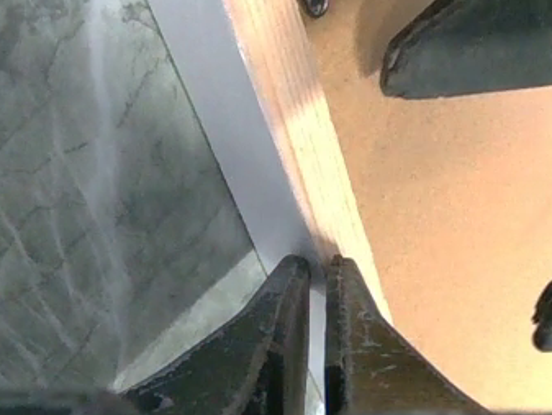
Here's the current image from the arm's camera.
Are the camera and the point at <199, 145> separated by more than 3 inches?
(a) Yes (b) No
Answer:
a
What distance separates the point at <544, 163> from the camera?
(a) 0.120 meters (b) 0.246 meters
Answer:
b
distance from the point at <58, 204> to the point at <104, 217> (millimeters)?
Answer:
10 millimeters.
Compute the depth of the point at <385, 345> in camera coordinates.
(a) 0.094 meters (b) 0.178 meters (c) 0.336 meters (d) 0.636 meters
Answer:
a
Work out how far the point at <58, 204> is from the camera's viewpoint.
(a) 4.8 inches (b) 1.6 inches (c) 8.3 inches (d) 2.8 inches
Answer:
a
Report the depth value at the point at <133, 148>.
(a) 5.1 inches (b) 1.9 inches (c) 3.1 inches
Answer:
a
